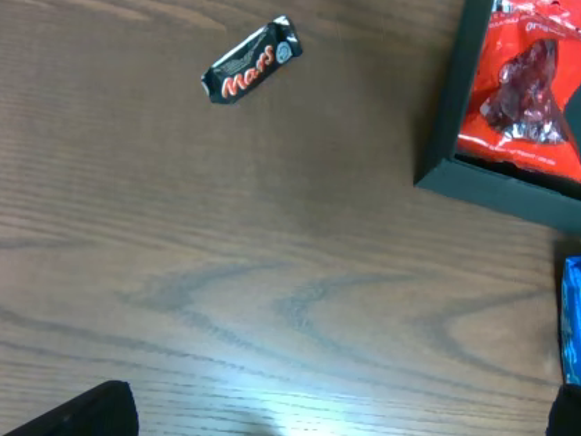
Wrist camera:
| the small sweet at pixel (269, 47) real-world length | 0.082 m |
